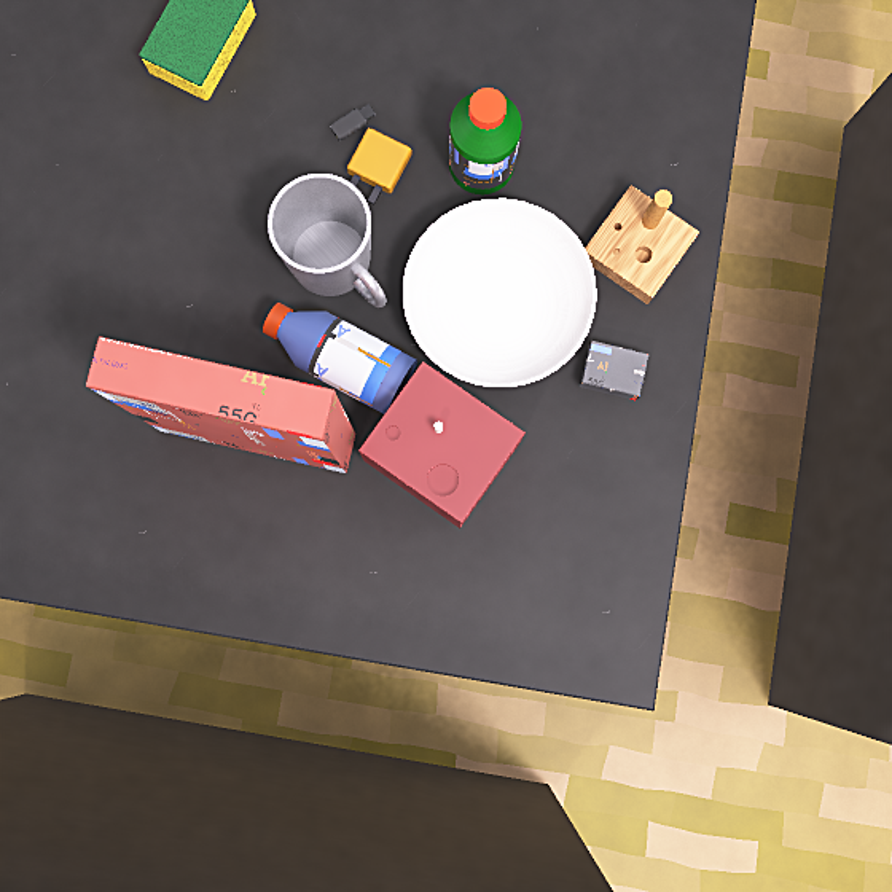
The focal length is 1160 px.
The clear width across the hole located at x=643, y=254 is 0.016 m.
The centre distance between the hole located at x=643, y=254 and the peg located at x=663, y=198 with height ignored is 0.031 m.
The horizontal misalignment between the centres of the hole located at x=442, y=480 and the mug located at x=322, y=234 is 0.233 m.
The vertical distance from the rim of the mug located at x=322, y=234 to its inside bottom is 0.094 m.
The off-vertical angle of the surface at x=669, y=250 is 90°.
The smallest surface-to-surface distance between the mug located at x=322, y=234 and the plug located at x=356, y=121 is 0.072 m.
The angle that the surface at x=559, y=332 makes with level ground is 45°.
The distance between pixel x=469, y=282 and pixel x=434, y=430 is 0.165 m.
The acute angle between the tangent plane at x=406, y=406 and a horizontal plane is 0°.
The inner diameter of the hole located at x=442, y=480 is 0.026 m.
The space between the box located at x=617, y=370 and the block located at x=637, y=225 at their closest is 0.049 m.
